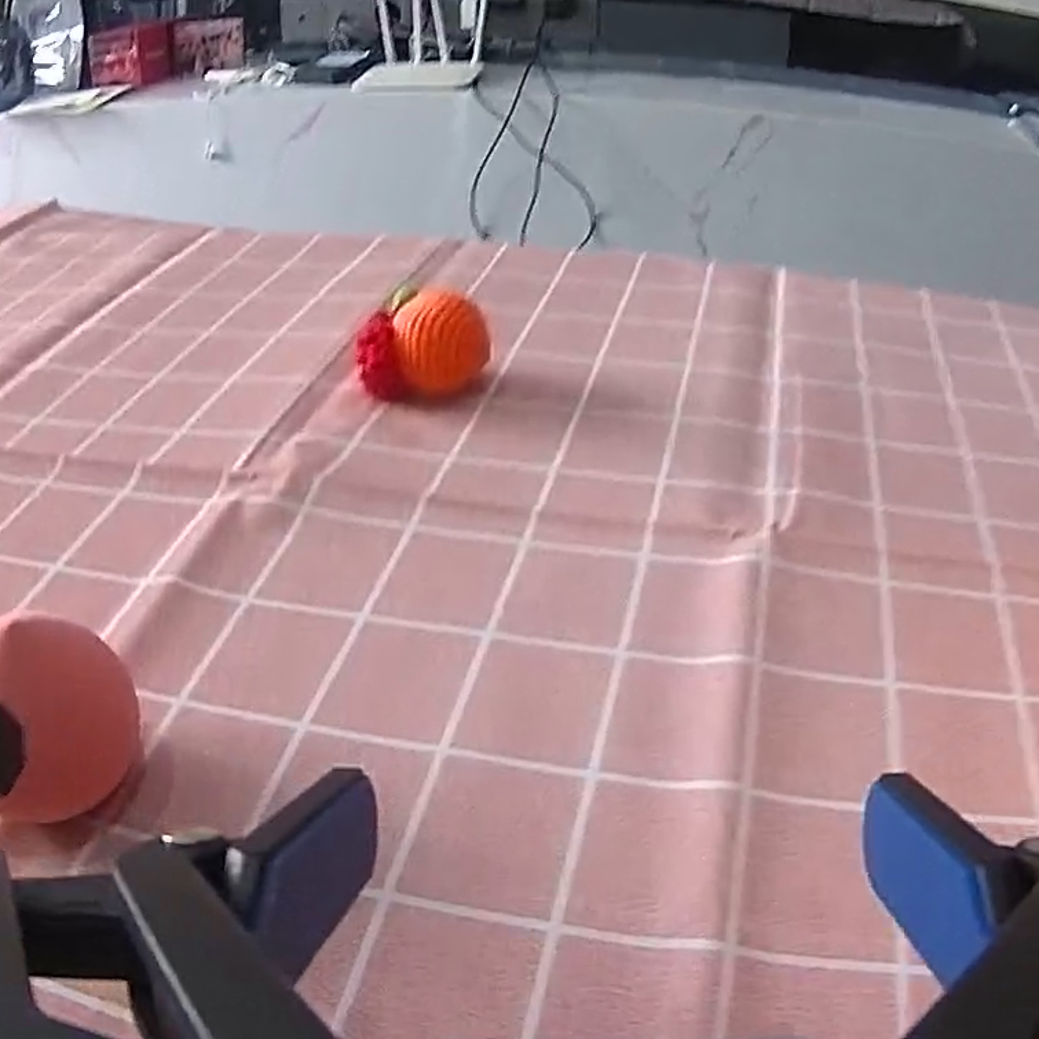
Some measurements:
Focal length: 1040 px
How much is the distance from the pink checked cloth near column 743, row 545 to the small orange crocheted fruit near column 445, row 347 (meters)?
About 0.144 m.
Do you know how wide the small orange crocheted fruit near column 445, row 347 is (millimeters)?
About 36 mm.
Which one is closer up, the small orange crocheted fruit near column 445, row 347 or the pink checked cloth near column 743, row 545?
The pink checked cloth.
